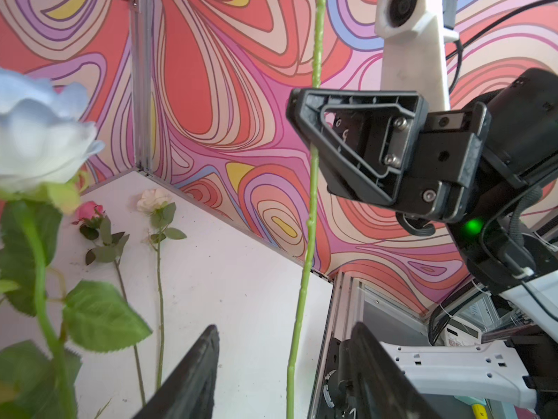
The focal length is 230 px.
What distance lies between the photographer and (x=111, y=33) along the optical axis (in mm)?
550

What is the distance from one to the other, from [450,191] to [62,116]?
20.4 cm

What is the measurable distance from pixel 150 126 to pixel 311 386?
0.786 meters

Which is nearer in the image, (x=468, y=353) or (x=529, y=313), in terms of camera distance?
(x=529, y=313)

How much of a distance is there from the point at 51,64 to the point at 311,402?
82.2 cm

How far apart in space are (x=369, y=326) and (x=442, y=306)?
22.2 cm

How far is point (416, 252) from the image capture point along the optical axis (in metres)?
0.617

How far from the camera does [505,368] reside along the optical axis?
304mm

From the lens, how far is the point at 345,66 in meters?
0.471

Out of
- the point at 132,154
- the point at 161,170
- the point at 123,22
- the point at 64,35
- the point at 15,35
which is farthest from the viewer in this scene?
the point at 161,170

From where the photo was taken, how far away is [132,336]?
135mm

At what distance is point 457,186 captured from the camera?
13.1 centimetres

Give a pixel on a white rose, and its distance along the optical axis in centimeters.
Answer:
[154, 199], 63.5 centimeters

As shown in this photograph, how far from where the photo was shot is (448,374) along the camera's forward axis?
0.332 meters

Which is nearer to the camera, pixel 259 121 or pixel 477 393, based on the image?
pixel 477 393

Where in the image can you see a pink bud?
(90, 210)

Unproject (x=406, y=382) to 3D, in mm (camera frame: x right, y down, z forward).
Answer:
(36, 45, 65)

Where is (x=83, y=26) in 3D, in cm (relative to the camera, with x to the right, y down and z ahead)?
(-41.5, -36.3, 49.9)

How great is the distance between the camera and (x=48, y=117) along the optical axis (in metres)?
0.100
